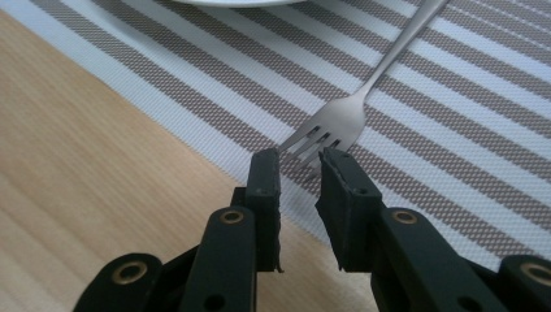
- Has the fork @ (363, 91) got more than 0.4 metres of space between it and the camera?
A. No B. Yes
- A.
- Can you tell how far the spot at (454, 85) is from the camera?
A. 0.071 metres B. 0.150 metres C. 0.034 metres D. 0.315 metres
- B.
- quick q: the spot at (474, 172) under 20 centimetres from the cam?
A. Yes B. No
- A.
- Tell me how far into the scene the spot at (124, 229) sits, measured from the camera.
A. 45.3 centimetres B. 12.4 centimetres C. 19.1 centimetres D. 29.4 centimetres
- B.
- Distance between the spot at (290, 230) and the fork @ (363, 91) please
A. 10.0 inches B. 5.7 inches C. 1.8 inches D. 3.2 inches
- D.
